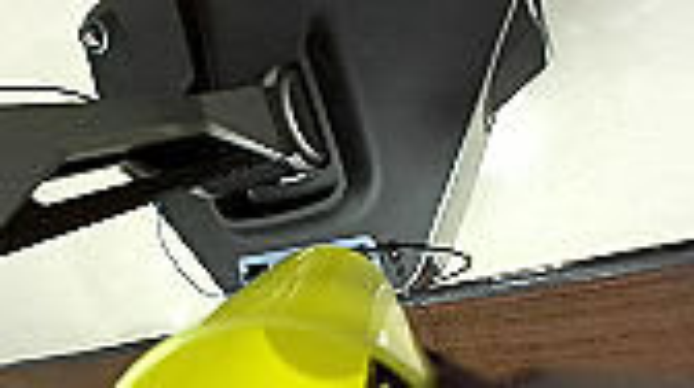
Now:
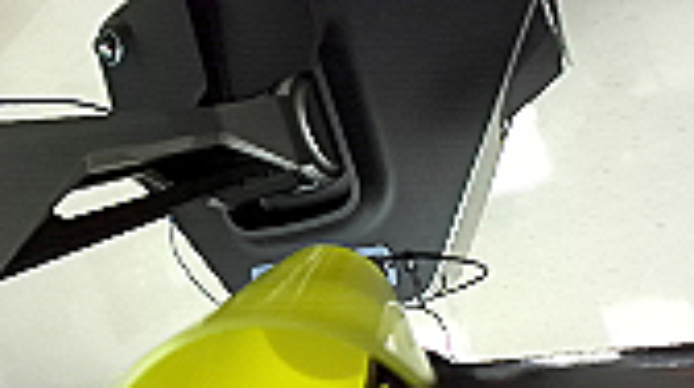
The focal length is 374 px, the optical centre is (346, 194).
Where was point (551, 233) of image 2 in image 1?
[534, 224]
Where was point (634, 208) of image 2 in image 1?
[613, 201]
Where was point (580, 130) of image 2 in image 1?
[563, 124]
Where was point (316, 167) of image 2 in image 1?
[302, 158]
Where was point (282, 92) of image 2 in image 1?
[268, 83]
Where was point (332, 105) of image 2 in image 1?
[319, 97]
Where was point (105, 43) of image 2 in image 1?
[88, 31]
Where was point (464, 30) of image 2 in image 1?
[450, 25]
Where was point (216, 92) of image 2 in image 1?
[204, 81]
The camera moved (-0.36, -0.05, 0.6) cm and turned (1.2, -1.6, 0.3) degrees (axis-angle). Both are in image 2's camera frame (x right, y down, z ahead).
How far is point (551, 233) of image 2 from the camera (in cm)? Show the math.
Same point in image 1: (534, 224)
Lens distortion: small
Without the rotation = (534, 224) rotated by (-1.2, 1.6, -0.3) degrees = (548, 231)
Shift in x = 548 − 551 = -3 px, too small to triangulate
Estimated depth ≈ 68.8 cm
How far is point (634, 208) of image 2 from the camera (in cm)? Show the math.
Same point in image 1: (613, 201)
Lens distortion: small
Without the rotation = (613, 201) rotated by (-1.2, 1.6, -0.3) degrees = (629, 208)
Shift in x = 629 − 634 = -5 px, too small to triangulate
Estimated depth ≈ 63.1 cm
